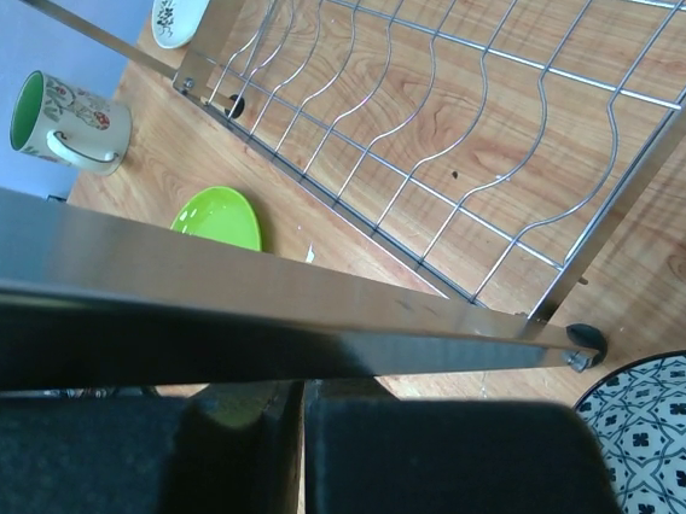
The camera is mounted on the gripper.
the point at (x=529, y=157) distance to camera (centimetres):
28.5
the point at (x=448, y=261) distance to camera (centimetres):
30.6
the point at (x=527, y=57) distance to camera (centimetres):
29.5
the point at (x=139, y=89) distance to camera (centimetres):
61.9
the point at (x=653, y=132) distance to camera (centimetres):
24.6
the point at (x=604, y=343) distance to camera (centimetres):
24.4
